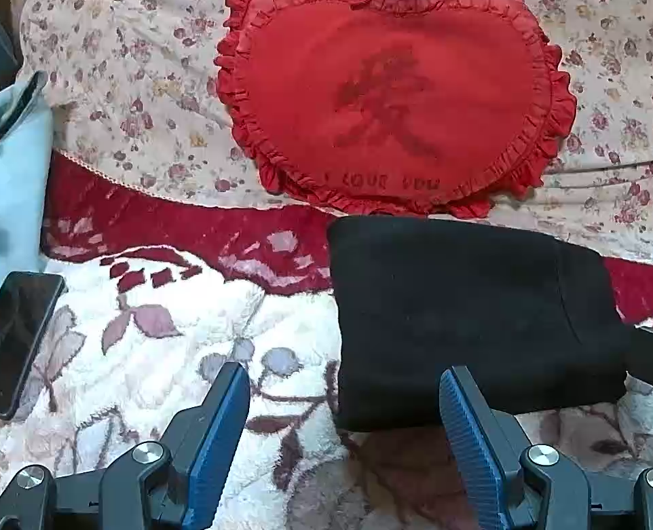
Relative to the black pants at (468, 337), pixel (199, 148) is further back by 33.3 centimetres.
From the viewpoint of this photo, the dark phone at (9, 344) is 29.3 centimetres away.
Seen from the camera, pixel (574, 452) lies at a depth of 22.4 centimetres.
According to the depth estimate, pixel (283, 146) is 47.3 centimetres from the camera.
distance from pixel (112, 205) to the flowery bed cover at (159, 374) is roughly 27.4 centimetres
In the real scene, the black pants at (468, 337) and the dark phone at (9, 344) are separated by 37.7 centimetres, point to point.
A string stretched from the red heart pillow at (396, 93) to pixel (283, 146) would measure 14.4 centimetres.
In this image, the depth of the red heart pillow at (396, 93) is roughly 41.6 centimetres.
